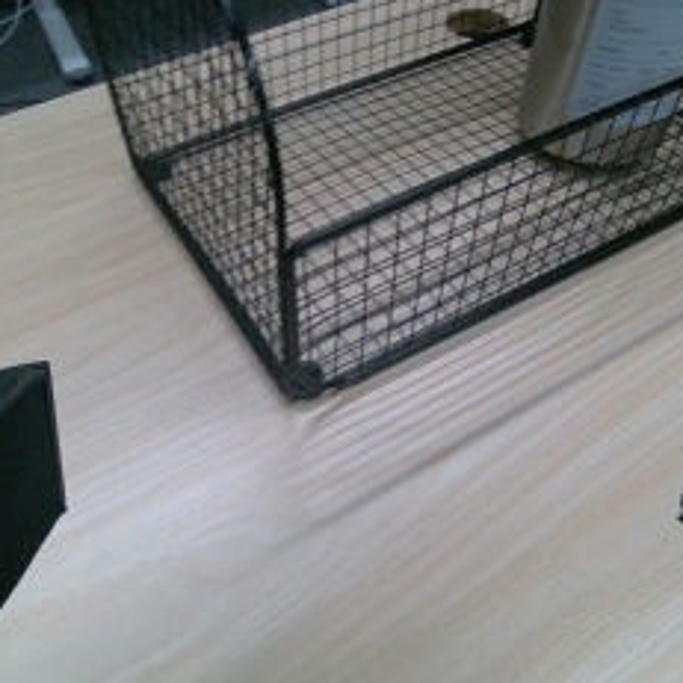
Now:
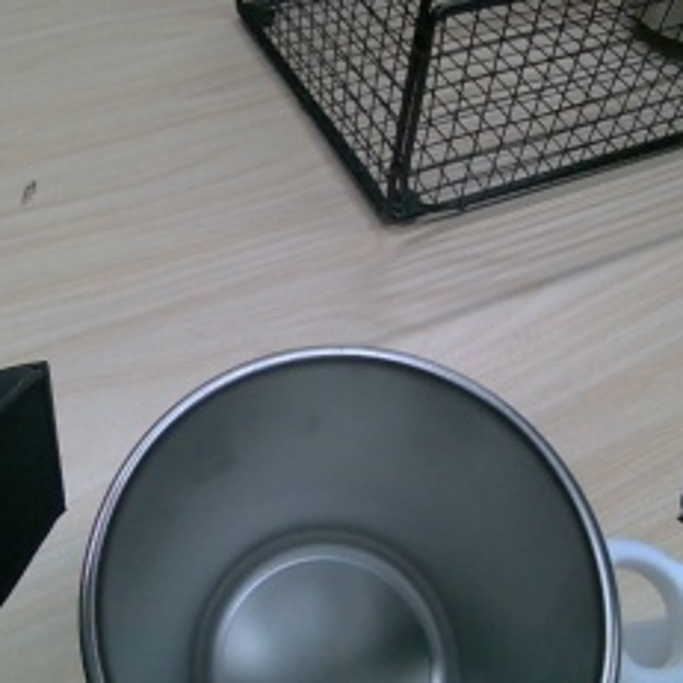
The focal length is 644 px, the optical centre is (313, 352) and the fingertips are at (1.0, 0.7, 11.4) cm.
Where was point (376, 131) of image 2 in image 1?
[274, 296]
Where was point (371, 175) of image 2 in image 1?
[270, 349]
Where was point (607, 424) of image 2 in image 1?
[521, 609]
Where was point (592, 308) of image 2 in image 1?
[502, 473]
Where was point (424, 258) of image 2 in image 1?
[332, 437]
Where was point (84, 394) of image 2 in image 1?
out of view
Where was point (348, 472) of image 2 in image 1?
out of view
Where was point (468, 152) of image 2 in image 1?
[359, 315]
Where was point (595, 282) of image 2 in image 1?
[503, 442]
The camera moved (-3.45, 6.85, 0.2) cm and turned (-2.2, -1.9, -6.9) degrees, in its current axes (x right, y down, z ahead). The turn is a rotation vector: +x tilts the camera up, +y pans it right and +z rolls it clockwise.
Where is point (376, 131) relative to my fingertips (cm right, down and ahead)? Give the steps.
Match in image 1: (274, 296)
Lens distortion: small
Without the rotation = (274, 296) rotated by (2.2, 1.9, 6.9) degrees = (304, 268)
Disparity in y = 268 - 131 = 137 px
Pixels from centre = 268 - 352 = -84 px
Depth = (focal length * move down - pixels from centre * move ahead) / disparity = (644 * 6.85 - (-84) * 0.2) / 137 = (4411.4 - (-16.8)) / 137 = 4428.2 / 137 = 32.3 cm
Right of the camera = (x - centre x) * depth / focal length = (376 - 313) * 32.3 / 644 = 3.2 cm
Down from the camera = (y - centre y) * depth / focal length = (131 - 352) * 32.3 / 644 = -11.1 cm
Offset = (right, down, depth) - fingertips = (3.2, -11.1, 32.3) - (1.0, 0.7, 11.4) = (2.2, -11.8, 20.9) cm
Between the fingers? no
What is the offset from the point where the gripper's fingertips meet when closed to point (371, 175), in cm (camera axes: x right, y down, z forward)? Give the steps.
Match in image 1: (270, 349)
Lens distortion: small
Without the rotation = (270, 349) rotated by (2.2, 1.9, 6.9) degrees = (293, 320)
Disparity in y = 320 - 175 = 145 px
Pixels from centre = 320 - 352 = -32 px
Depth = (focal length * move down - pixels from centre * move ahead) / disparity = (644 * 6.85 - (-32) * 0.2) / 145 = (4411.4 - (-6.4)) / 145 = 4417.8 / 145 = 30.5 cm
Right of the camera = (x - centre x) * depth / focal length = (371 - 313) * 30.5 / 644 = 2.7 cm
Down from the camera = (y - centre y) * depth / focal length = (175 - 352) * 30.5 / 644 = -8.4 cm
Offset = (right, down, depth) - fingertips = (2.7, -8.4, 30.5) - (1.0, 0.7, 11.4) = (1.7, -9.1, 19.1) cm
Between the fingers? no
